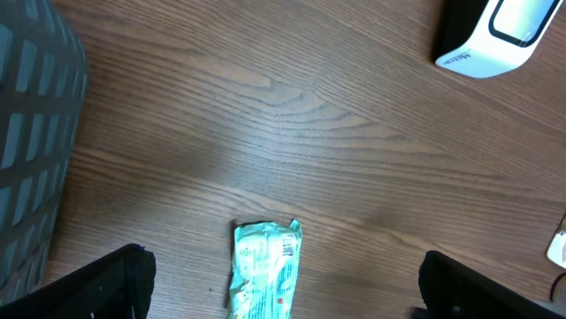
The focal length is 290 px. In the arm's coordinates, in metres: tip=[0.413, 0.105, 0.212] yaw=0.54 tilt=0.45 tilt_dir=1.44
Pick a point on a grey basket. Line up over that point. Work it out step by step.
Grey basket: pixel (44, 76)
Spot straight below the gripper: (223, 170)
Gap right in the picture ≈ -0.106 m
Gap up in the picture ≈ 0.073 m
Picture right, in the arm's axes = (cos(yaw), sin(yaw)) = (cos(0.54), sin(0.54)) = (0.858, 0.514)
Picture up, in the arm's axes = (-sin(yaw), cos(yaw)) = (-0.514, 0.858)
Move = gap right × picture right + gap up × picture up = -0.106 × (0.858, 0.514) + 0.073 × (-0.514, 0.858) = (-0.128, 0.008) m
Goal = tip + move = (0.413, 0.105) + (-0.128, 0.008) = (0.285, 0.113) m
Length of the move = √((-0.128)² + 0.008²) = 0.128 m
Lined up already (within 0.02 m)? 0.128 ≥ 0.02, so no
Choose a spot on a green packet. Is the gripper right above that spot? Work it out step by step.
Green packet: pixel (266, 256)
Spot straight below the gripper: (223, 170)
Gap right in the picture ≈ 0.042 m
Gap up in the picture ≈ -0.090 m
Picture right, in the arm's axes = (cos(yaw), sin(yaw)) = (cos(0.54), sin(0.54)) = (0.858, 0.514)
Picture up, in the arm's axes = (-sin(yaw), cos(yaw)) = (-0.514, 0.858)
Move = gap right × picture right + gap up × picture up = 0.042 × (0.858, 0.514) + (-0.090) × (-0.514, 0.858) = (0.082, -0.056) m
Goal = tip + move = (0.413, 0.105) + (0.082, -0.056) = (0.495, 0.049) m
Length of the move = √(0.082² + (-0.056)²) = 0.099 m
Lined up (within 0.02 m)? 0.099 ≥ 0.02, so no
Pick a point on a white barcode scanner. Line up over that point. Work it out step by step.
White barcode scanner: pixel (493, 29)
Spot straight below the gripper: (223, 170)
Gap right in the picture ≈ 0.275 m
Gap up in the picture ≈ 0.150 m
Picture right, in the arm's axes = (cos(yaw), sin(yaw)) = (cos(0.54), sin(0.54)) = (0.858, 0.514)
Picture up, in the arm's axes = (-sin(yaw), cos(yaw)) = (-0.514, 0.858)
Move = gap right × picture right + gap up × picture up = 0.275 × (0.858, 0.514) + 0.150 × (-0.514, 0.858) = (0.159, 0.270) m
Goal = tip + move = (0.413, 0.105) + (0.159, 0.270) = (0.572, 0.375) m
Length of the move = √(0.159² + 0.270²) = 0.313 m
Lined up already (within 0.02 m)? 0.313 ≥ 0.02, so no
